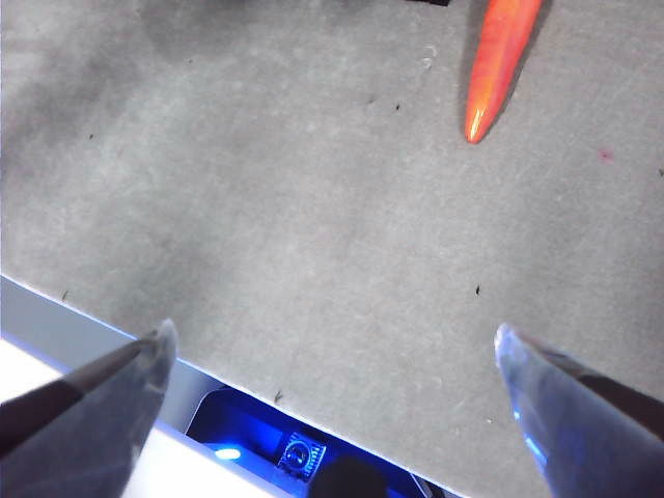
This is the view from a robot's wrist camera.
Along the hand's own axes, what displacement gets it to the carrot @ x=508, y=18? Right: 125 millimetres / up: 105 millimetres / forward: 269 millimetres
